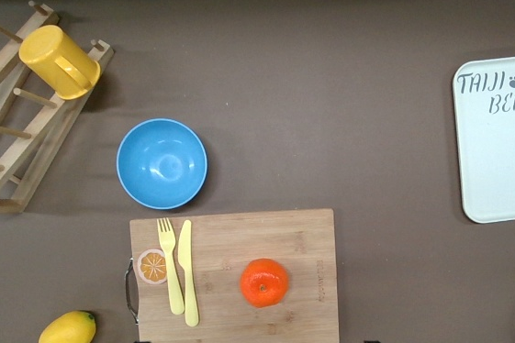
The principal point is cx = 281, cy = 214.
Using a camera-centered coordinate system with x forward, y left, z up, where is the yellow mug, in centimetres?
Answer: (44.6, 29.3, 20.8)
